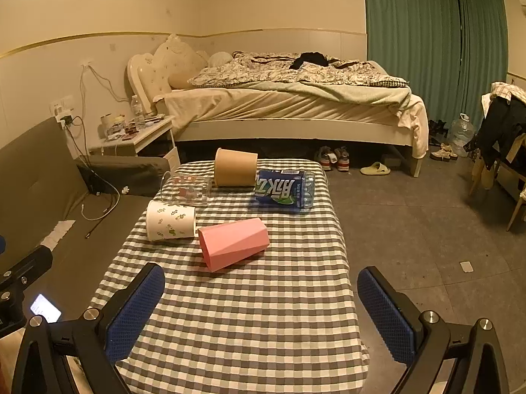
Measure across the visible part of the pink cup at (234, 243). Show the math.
Actual size ~ 5.7 cm
Edge pixels: (231, 222), (237, 260)
Apparent size = sqrt((237 - 231)**2 + (260 - 222)**2) = 38 px
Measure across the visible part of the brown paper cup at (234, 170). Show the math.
Actual size ~ 7.7 cm
Edge pixels: (233, 186), (236, 151)
Apparent size = sqrt((236 - 233)**2 + (186 - 151)**2) = 35 px
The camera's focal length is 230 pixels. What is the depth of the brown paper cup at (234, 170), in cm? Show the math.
Depth = focal length * actual size / apparent size = 230 * 7.7 / 35 = 50.6 cm
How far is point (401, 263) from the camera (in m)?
0.897
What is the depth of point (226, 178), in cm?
48.6
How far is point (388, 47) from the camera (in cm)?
220.1
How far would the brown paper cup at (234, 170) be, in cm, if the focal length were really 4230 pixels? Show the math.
Depth = focal length * actual size / apparent size = 4230 * 7.7 / 35 = 930.6 cm
